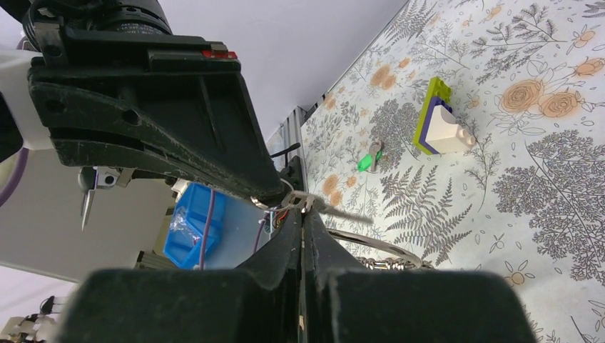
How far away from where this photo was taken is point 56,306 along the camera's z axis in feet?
8.551

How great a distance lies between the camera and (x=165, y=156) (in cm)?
16.2

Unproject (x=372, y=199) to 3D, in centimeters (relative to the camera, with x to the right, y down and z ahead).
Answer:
(9.4, 3.4, 43.6)

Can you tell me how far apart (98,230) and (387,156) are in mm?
2275

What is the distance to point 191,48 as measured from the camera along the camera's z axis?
17.5 centimetres

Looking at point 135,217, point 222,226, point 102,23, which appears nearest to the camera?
point 102,23

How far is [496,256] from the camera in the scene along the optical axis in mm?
271

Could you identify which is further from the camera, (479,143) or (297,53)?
(297,53)

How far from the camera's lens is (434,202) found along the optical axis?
34.8cm

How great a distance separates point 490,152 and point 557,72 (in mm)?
96

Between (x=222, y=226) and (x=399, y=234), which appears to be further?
(x=222, y=226)

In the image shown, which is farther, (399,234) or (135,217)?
(135,217)

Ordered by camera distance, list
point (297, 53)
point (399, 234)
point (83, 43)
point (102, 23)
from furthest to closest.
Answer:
1. point (297, 53)
2. point (399, 234)
3. point (102, 23)
4. point (83, 43)

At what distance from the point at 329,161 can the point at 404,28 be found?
11.21 inches

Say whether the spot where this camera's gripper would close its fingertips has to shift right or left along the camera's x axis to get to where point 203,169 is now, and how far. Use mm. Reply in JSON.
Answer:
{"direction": "left", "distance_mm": 51}

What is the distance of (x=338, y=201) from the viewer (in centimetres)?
49.9

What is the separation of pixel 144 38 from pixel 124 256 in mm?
2516

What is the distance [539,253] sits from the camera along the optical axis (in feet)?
0.807

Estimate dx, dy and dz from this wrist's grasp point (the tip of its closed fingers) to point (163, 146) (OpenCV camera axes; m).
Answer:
(-0.071, -0.033, 0.007)

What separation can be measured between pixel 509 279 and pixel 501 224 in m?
0.049

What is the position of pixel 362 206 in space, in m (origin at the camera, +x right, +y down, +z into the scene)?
(0.083, 0.045, 0.446)

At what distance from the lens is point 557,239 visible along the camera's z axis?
0.240 meters

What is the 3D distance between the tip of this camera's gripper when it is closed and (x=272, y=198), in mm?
19

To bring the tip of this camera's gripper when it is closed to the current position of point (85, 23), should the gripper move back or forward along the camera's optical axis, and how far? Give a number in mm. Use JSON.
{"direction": "forward", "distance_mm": 49}

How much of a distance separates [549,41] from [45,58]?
1.393 feet

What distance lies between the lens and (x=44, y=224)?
1.807 metres

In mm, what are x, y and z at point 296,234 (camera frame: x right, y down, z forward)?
(-3, 20, 106)
